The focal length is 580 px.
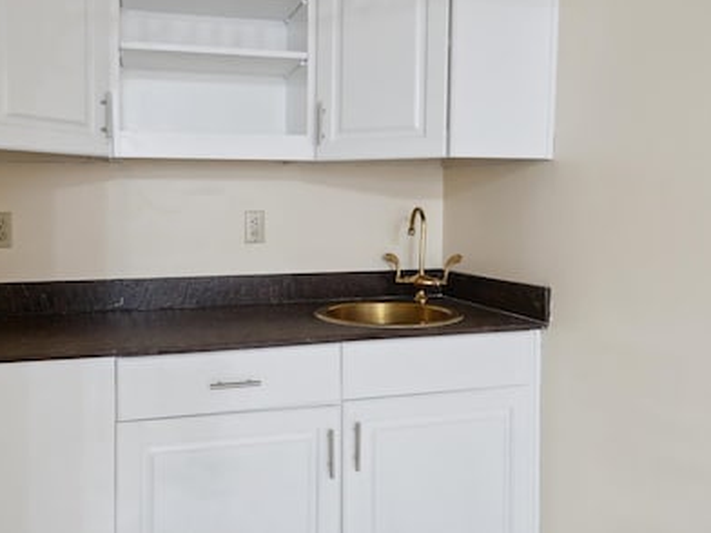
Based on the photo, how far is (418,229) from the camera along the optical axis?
2.29 meters

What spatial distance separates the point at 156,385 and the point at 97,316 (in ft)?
1.71

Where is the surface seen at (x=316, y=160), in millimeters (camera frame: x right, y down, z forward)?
(-130, -346, 1837)

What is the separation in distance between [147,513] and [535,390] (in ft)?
3.82

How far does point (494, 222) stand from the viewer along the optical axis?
205 cm

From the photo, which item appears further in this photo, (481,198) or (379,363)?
(481,198)

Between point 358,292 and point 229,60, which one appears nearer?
point 229,60

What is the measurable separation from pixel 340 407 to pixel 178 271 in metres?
0.77

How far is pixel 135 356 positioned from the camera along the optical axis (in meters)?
1.43

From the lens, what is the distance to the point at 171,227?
1.97 metres

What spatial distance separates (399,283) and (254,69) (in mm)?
970

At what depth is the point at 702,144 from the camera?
4.29 ft

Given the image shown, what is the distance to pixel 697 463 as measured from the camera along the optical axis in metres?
1.38

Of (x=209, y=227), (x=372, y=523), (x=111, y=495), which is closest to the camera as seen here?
(x=111, y=495)

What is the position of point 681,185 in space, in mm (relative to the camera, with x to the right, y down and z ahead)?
(724, -187, 1364)

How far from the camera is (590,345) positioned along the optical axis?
1670 mm

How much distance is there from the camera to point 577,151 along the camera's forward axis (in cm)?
168

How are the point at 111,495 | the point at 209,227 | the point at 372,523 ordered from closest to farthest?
1. the point at 111,495
2. the point at 372,523
3. the point at 209,227

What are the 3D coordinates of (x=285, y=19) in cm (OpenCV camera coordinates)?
(-25, -88, 196)

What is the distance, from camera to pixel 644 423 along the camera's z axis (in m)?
1.52

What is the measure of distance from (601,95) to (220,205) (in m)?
1.25

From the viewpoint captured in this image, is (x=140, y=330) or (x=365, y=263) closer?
(x=140, y=330)

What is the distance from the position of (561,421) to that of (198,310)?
1184 mm
